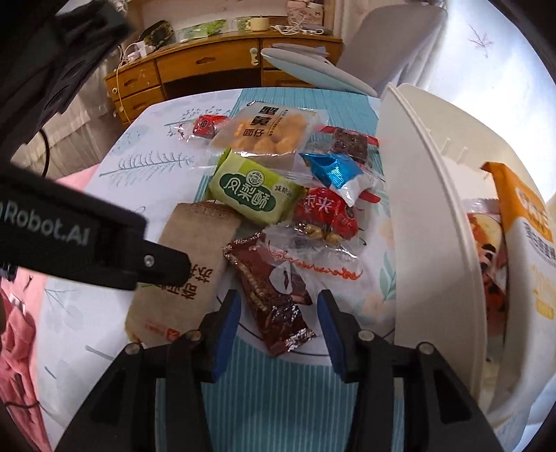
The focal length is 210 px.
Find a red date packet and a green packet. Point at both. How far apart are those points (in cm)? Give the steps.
Red date packet: pixel (323, 212), depth: about 13.6 cm
Green packet: pixel (250, 194), depth: about 14.6 cm
Difference across the image: about 5.0 cm
Depth difference = 14.6 - 13.6 = 1.0 cm
Total distance = sqrt(difference across the image^2 + depth difference^2) = sqrt(5.0^2 + 1.0^2) = 5.1 cm
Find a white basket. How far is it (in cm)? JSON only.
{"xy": [427, 222], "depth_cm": 10.4}
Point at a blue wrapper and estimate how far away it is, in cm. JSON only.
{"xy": [333, 170], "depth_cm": 13.9}
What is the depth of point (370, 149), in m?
0.22
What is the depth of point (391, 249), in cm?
16.2
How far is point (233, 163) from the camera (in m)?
0.15
